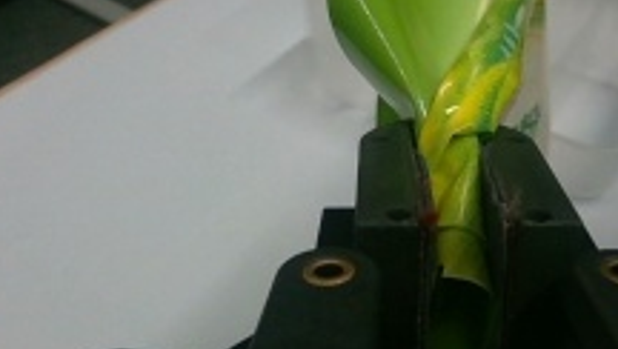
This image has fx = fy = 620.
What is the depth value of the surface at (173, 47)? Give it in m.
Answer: 0.517 m from the camera.
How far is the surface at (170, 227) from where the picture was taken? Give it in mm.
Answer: Somewhere near 383 mm.
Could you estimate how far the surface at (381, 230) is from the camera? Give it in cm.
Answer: About 7.6 cm.
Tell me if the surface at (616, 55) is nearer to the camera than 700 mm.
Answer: yes
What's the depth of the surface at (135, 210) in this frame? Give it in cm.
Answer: Maybe 39.6 cm.
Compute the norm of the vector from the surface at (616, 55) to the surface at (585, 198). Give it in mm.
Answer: roughly 124 mm
